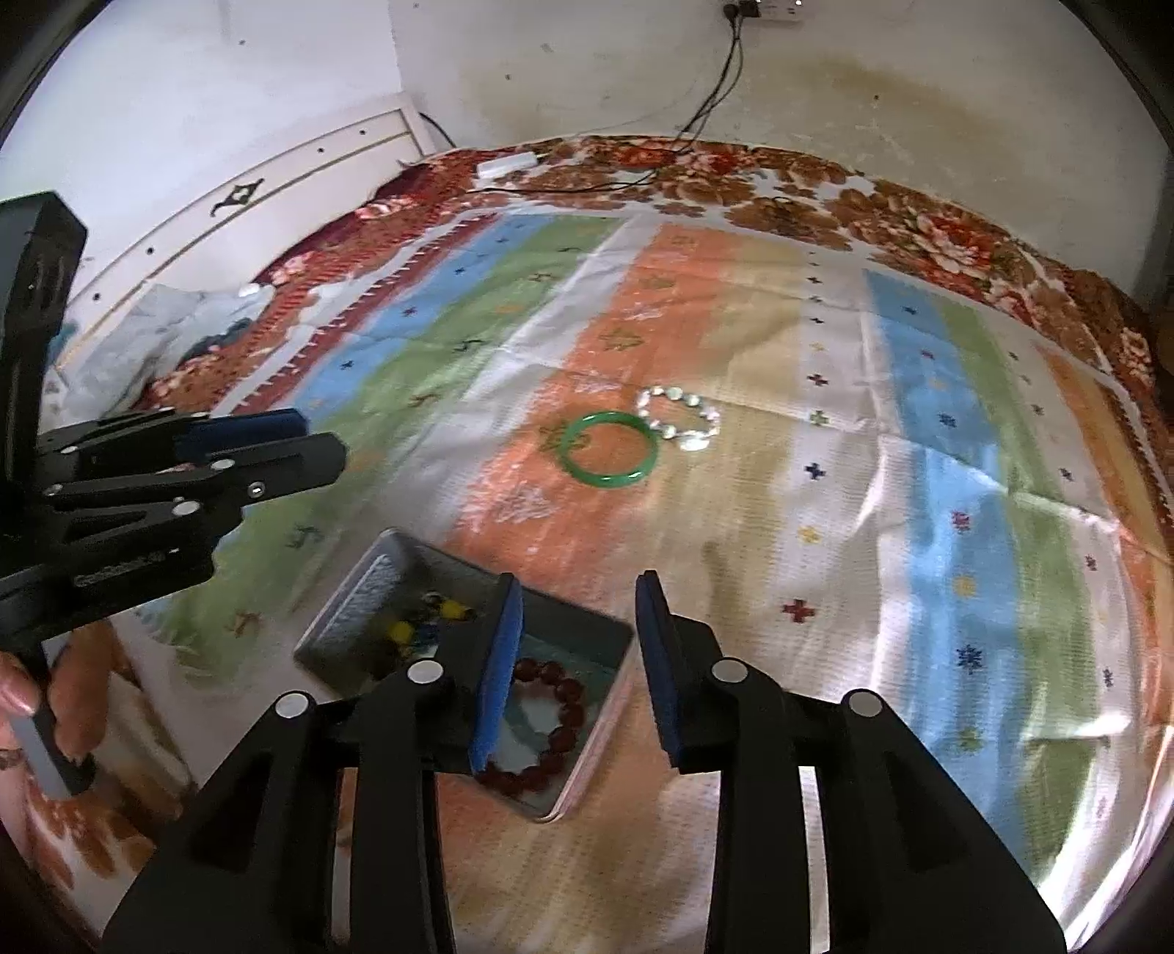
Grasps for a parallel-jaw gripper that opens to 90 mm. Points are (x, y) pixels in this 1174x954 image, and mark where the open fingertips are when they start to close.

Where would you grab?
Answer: [[566, 729], [622, 763]]

